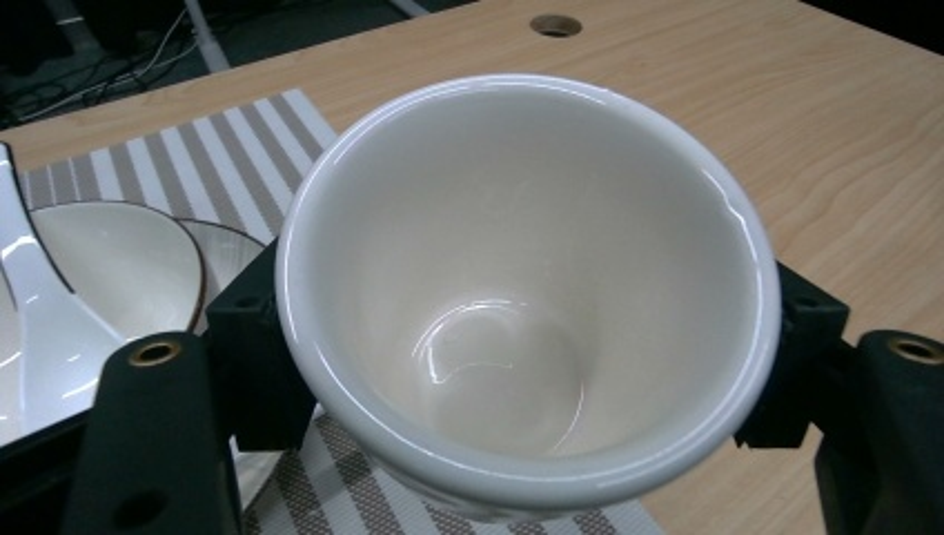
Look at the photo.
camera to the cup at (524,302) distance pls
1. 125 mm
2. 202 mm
1. 125 mm
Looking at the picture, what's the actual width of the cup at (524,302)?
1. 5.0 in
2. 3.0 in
2. 3.0 in
